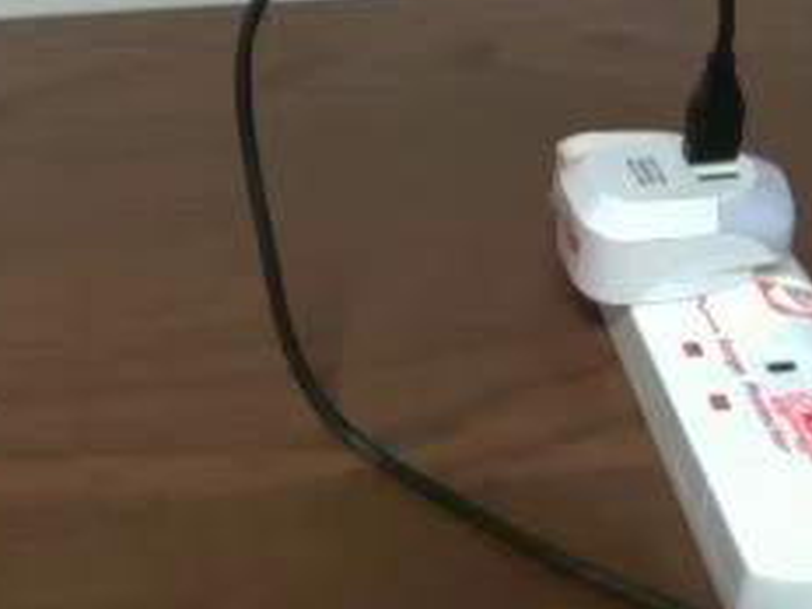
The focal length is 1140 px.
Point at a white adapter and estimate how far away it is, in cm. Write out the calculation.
Pixel: (673, 229)
Edges: (558, 218), (792, 218)
Apparent size = 792 − 558 = 234 px
Actual size ≈ 7.1 cm
Depth = focal length × actual size ÷ apparent size = 1140 × 7.1 ÷ 234 = 34.6 cm
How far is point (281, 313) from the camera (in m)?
0.38
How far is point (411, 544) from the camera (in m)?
0.30
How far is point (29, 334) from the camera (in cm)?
38.2
